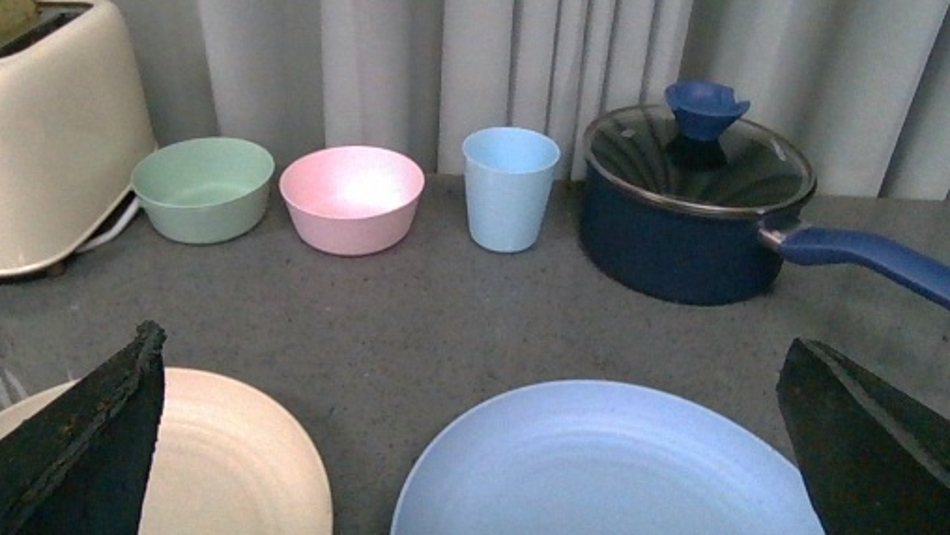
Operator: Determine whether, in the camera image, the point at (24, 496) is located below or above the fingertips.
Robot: below
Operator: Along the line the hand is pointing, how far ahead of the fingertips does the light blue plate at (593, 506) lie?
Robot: 0.181 meters
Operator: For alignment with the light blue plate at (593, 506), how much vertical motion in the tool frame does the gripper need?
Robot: 0.270 meters down
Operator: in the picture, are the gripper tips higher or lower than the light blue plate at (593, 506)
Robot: higher
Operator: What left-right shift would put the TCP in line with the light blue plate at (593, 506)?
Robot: 0.091 meters to the right
